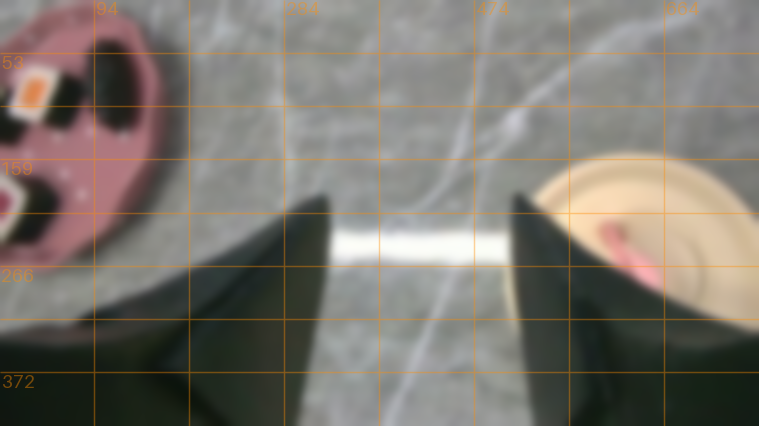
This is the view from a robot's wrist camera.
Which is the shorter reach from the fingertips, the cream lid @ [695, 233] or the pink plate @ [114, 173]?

the cream lid

